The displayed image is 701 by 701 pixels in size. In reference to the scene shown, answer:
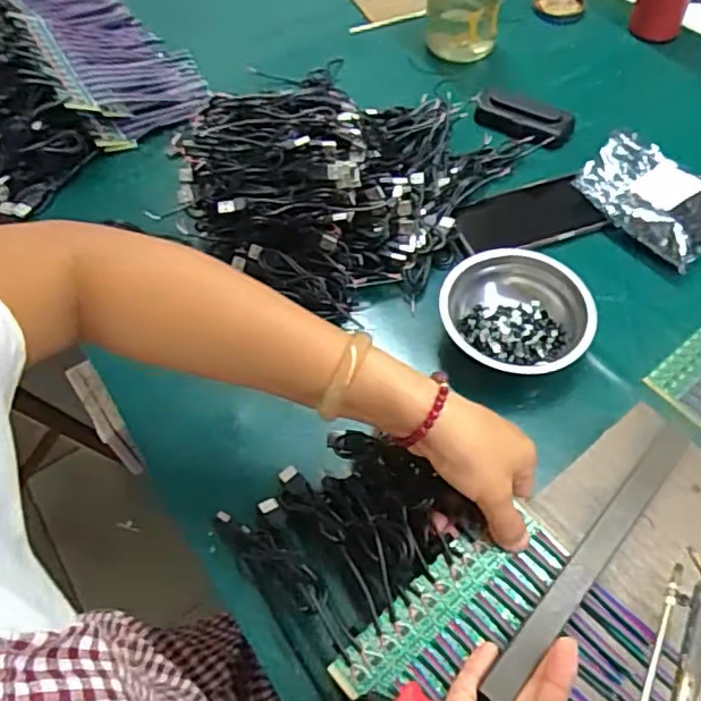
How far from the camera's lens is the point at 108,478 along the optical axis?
1.238 metres

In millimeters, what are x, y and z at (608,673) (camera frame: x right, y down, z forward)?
(157, 196, 384)

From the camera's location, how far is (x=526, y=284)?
0.577 m

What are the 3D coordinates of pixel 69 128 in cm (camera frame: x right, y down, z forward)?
(-27.6, -22.0, 68.7)

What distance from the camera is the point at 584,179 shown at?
63.7cm

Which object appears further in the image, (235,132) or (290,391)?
(235,132)

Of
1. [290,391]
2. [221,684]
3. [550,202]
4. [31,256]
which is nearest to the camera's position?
[31,256]

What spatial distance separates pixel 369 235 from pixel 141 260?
24.8cm

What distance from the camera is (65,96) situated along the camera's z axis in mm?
666

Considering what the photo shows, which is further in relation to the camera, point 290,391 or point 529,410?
point 529,410

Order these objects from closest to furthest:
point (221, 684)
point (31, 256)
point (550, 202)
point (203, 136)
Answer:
point (31, 256) → point (221, 684) → point (203, 136) → point (550, 202)

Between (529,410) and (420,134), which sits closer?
(529,410)

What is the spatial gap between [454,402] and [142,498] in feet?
3.180

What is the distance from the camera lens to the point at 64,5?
807mm

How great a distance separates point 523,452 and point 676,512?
125 millimetres

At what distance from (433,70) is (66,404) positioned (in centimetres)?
78.3

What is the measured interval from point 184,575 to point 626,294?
3.145 ft

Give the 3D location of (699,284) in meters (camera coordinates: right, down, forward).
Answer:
(0.327, -0.062, 0.589)

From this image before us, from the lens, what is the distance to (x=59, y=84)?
673 mm

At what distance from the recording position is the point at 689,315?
574 mm

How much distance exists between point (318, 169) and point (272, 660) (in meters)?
0.374

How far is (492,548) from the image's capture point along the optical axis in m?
0.428

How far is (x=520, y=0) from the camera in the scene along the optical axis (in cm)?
85.4
